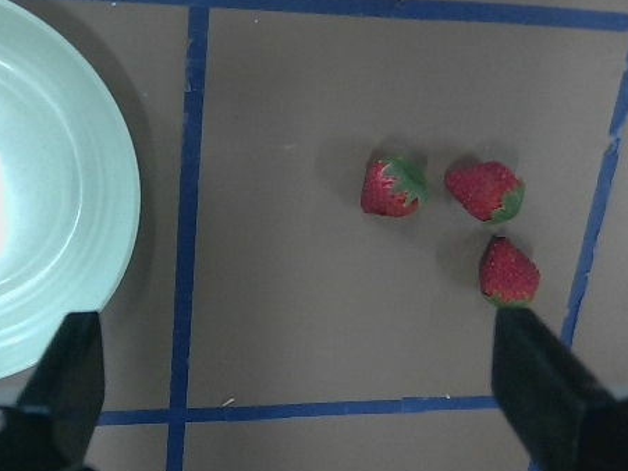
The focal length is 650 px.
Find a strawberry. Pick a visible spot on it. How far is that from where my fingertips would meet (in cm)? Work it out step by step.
Where the fingertips would meet: at (296, 324), depth ≈ 15.9 cm
Strawberry: at (486, 188), depth ≈ 33.3 cm
Forward = object depth - fingertip depth = 33.3 - 15.9 = 17.4 cm
Right of the fingertips ≈ 11.0 cm
Down from the fingertips ≈ -2.7 cm
Straight-line distance = sqrt(forward^2 + right^2 + down^2) = sqrt(17.4^2 + 11.0^2 + (-2.7)^2) = 20.8 cm
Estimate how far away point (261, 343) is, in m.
0.37
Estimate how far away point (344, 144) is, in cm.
34.3
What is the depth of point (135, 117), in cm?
32.2
